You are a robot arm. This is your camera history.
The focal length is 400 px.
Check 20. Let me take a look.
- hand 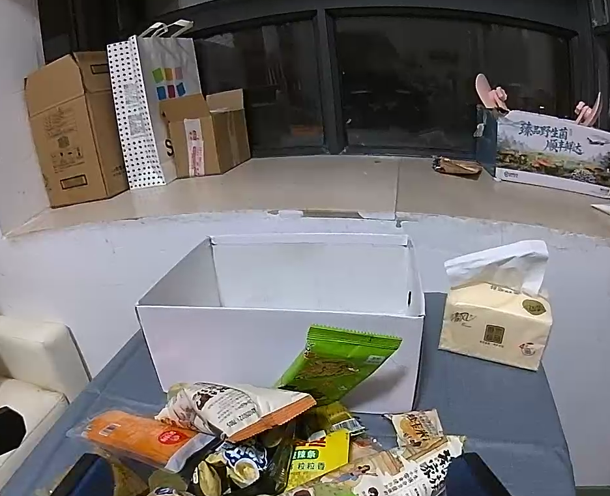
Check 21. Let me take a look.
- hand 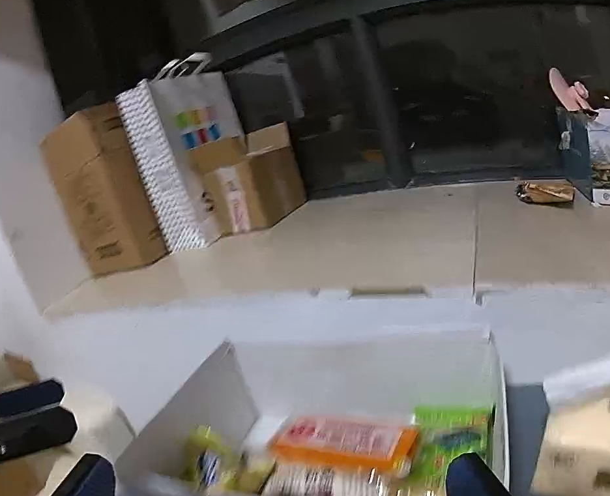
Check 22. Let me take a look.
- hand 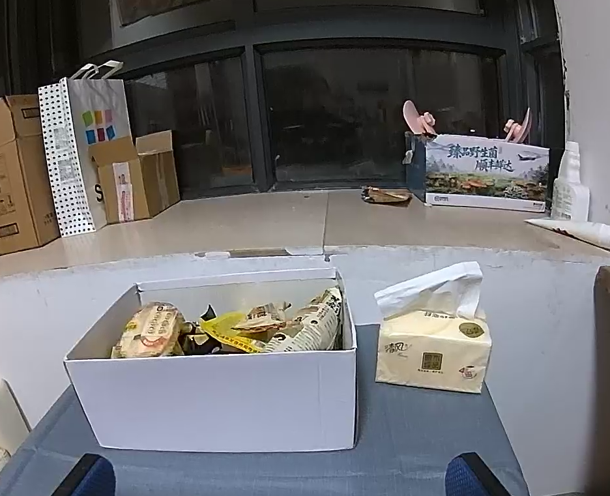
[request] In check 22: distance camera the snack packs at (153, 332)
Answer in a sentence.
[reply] The camera is 15.4 inches from the snack packs at (153, 332).
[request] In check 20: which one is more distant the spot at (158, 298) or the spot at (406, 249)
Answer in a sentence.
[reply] The spot at (406, 249) is the more distant one.
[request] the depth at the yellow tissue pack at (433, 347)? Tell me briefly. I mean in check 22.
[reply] 16.9 inches from the camera.
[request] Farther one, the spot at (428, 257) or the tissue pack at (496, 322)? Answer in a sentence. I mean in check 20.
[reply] The spot at (428, 257) is farther.
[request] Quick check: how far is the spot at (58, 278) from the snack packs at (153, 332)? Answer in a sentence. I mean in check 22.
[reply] I'd say 14.8 inches.
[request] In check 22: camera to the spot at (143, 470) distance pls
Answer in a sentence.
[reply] It's roughly 13.3 inches from the lens.
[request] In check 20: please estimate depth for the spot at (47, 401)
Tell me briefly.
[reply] Looks like 31.2 inches.
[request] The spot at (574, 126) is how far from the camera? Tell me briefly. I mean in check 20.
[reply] Maybe 27.6 inches.
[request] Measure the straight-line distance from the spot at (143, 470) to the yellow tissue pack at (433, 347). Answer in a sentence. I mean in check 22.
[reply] It comes to 13.5 inches.
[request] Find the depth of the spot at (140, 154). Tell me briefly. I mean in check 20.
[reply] Maybe 36.6 inches.
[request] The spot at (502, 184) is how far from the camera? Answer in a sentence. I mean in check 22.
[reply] I'd say 32.4 inches.
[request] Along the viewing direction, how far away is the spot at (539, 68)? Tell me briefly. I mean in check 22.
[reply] Estimated at 34.5 inches.
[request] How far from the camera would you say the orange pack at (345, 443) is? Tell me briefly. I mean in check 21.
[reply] Depth: 12.0 inches.
